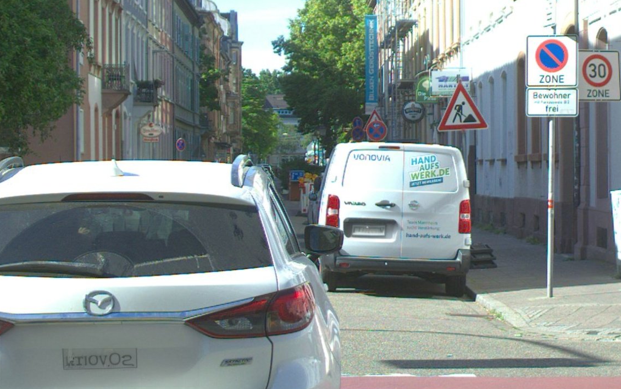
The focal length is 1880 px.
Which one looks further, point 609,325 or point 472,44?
point 472,44

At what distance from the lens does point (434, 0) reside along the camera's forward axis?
2770 inches

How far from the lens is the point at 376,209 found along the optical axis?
74.9ft

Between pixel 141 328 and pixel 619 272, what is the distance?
19381 millimetres

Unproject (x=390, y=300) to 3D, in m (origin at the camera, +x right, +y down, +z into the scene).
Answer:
(0.94, 1.24, 22.06)

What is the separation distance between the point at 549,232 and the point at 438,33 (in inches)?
1223

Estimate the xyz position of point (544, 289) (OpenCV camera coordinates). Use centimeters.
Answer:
(289, 115, 2314)

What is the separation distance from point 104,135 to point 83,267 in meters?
55.4

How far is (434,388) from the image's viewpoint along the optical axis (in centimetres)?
1216

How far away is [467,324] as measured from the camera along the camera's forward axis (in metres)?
18.9

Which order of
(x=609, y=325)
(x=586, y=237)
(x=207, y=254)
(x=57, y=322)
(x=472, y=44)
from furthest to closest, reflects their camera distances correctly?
(x=472, y=44)
(x=586, y=237)
(x=609, y=325)
(x=207, y=254)
(x=57, y=322)

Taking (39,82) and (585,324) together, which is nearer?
(585,324)

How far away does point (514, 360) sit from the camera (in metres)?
14.4

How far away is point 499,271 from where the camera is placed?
27444 millimetres

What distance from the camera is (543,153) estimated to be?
37.0 metres

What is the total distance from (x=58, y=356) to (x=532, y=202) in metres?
32.7

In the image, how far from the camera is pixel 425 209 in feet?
74.7

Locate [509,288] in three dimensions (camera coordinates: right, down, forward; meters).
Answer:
(2.50, 1.18, 23.66)

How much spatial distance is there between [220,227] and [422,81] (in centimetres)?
5936

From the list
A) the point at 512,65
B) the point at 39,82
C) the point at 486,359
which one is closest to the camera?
the point at 486,359

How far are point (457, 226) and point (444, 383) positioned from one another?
10.5 m

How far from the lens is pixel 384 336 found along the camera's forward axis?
17.1m

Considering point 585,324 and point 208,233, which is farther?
point 585,324
